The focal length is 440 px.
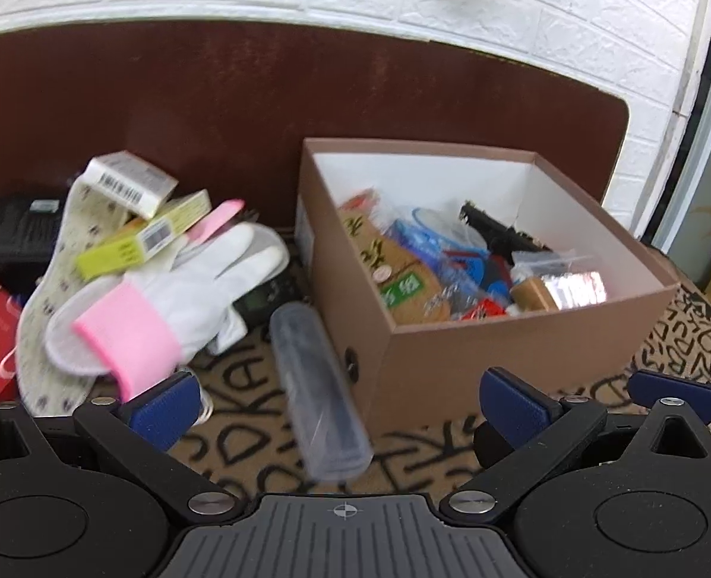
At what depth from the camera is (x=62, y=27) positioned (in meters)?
0.285

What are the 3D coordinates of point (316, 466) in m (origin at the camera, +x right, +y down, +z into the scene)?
(-0.025, 0.116, 0.272)

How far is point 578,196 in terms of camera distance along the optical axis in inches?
17.79

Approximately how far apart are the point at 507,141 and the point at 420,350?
362 millimetres

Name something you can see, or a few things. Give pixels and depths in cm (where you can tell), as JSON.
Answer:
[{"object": "brown board", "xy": [265, 103], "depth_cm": 39.8}, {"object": "pink cuff", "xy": [133, 337], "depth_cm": 26.9}, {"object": "brown cardboard box", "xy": [505, 359]}, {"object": "black box", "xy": [15, 233], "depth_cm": 31.3}, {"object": "snack pack", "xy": [395, 269], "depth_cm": 36.2}, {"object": "clear tube", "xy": [318, 388]}]

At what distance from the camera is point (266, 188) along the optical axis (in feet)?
1.484

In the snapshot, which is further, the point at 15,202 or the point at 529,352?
the point at 15,202

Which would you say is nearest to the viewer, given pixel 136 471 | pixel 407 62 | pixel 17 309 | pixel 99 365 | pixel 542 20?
pixel 136 471

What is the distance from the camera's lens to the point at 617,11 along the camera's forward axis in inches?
18.57

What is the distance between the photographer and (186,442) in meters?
0.279

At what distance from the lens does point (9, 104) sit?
0.999 ft

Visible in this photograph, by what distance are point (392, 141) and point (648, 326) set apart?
0.322 metres

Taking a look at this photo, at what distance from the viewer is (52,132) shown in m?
0.339

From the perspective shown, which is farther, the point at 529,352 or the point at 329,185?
the point at 329,185

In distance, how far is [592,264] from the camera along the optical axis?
0.429m

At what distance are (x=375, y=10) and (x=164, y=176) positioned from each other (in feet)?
0.902

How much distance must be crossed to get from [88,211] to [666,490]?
0.401 m

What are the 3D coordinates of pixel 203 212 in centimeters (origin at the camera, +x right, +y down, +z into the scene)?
(-13.3, -6.6, 36.8)
